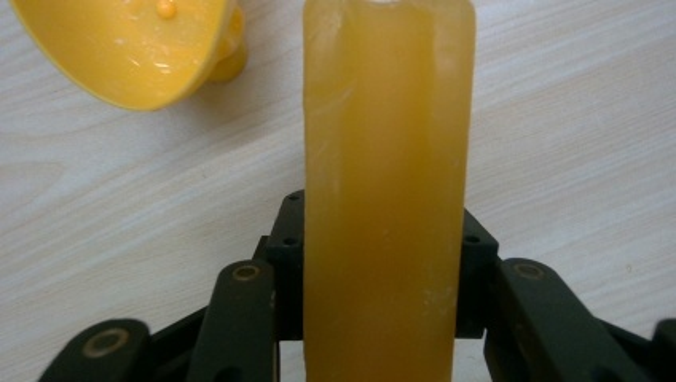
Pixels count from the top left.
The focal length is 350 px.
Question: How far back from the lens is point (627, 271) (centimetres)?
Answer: Looks like 18.2 centimetres.

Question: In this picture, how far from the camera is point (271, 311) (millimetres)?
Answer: 61 millimetres or so.

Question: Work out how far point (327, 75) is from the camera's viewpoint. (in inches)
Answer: I'd estimate 2.4 inches.

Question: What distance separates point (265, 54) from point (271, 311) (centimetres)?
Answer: My estimate is 13.7 centimetres.

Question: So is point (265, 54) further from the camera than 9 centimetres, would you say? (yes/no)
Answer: Yes

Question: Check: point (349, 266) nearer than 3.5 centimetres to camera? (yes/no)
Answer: No

